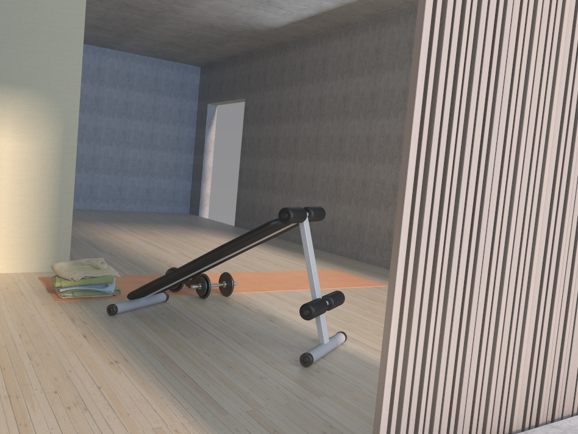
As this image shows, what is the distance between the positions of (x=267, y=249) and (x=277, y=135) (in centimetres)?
207

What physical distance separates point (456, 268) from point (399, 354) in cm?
25

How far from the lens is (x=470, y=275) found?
134 centimetres

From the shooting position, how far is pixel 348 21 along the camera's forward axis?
6348 mm

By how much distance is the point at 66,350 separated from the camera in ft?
8.27

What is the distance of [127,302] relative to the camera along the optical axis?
3.24 m

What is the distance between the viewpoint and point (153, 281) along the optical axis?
3077mm

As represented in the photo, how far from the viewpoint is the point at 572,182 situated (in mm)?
1536

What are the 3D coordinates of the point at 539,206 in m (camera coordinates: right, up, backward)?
(0.68, 0.03, -1.47)

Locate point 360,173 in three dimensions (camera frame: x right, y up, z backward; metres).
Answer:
(0.82, 0.51, -6.23)

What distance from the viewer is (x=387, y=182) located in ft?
19.2

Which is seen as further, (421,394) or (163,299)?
(163,299)

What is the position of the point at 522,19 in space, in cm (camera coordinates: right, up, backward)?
(58, 49, -134)

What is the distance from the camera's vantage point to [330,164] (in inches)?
264

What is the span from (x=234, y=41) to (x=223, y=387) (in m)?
6.48

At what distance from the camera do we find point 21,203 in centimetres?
398

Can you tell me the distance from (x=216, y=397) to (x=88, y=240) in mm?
4212

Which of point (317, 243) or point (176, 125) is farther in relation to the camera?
point (176, 125)

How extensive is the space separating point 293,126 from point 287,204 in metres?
1.08

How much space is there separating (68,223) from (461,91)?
3614mm

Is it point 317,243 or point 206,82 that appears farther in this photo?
point 206,82

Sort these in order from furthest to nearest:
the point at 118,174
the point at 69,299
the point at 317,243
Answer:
the point at 118,174 > the point at 317,243 > the point at 69,299

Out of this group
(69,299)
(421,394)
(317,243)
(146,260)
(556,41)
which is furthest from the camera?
(317,243)
